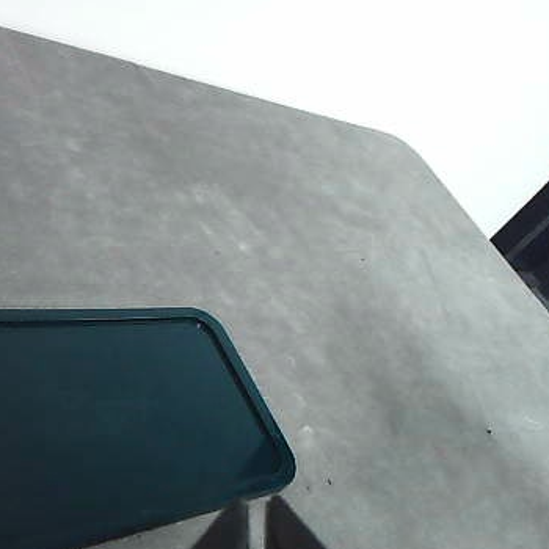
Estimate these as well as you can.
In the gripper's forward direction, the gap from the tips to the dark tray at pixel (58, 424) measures 27.6cm.
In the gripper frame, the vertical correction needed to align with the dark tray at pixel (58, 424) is 12.0cm down.
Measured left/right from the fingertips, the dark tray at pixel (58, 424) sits 12.0cm left.
